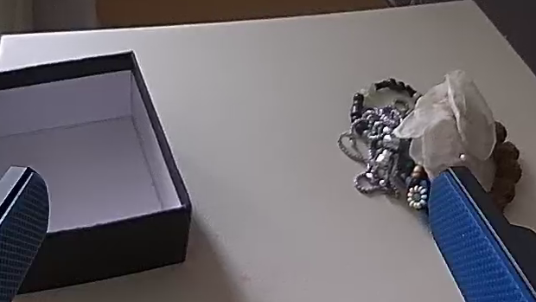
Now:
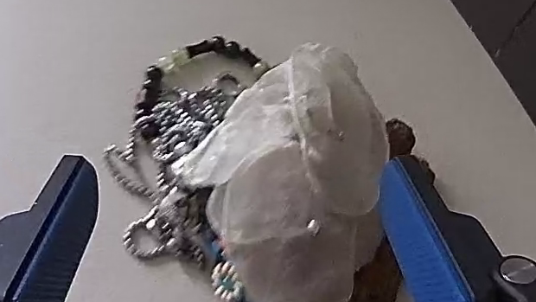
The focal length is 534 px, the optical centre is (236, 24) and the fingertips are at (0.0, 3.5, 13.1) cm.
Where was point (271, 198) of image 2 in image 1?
[442, 144]
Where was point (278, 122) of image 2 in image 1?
[442, 110]
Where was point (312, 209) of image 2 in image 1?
[462, 151]
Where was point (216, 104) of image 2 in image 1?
[399, 111]
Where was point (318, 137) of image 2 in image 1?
[462, 118]
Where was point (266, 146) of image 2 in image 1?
[438, 119]
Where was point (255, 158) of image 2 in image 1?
[434, 124]
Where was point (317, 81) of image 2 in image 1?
[459, 90]
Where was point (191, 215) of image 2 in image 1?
[392, 166]
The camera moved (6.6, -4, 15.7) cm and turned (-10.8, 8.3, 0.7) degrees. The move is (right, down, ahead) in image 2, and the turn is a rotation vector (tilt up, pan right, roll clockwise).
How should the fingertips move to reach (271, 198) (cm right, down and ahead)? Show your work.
In image 1: (442, 144)
Lens distortion: large, but it mostly cancels out here
Without the rotation = (442, 144) rotated by (10.8, -8.3, -0.7) degrees = (354, 36)
Disparity in y = 36 - 198 = -162 px
Pixels from centre = 36 - 24 = 12 px
Depth = (focal length × move down - pixels from centre × move ahead) / disparity = (534 × (-4) - 12 × 15.7) / (-162) = (-2136 - 188.4) / (-162) = -2324.4 / (-162) = 14.3 cm
Right of the camera ≈ 1.0 cm
Down from the camera ≈ 4.9 cm
Offset = (right, down, depth) - fingertips = (1.0, 4.9, 14.3) - (0.0, 3.5, 13.1) = (1.0, 1.4, 1.2) cm
Between the fingers? maybe
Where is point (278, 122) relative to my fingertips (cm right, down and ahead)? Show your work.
In image 1: (442, 110)
Lens distortion: too large to triangulate
Depth ≈ 16.4 cm
Right of the camera = (x - centre x) × depth / focal length = (278 - 236) × 16.4 / 534 = 1.3 cm
Down from the camera = (y - centre y) × depth / focal length = (122 - 24) × 16.4 / 534 = 3.0 cm
Offset = (right, down, depth) - fingertips = (1.3, 3.0, 16.4) - (0.0, 3.5, 13.1) = (1.3, -0.5, 3.3) cm
Between the fingers? no
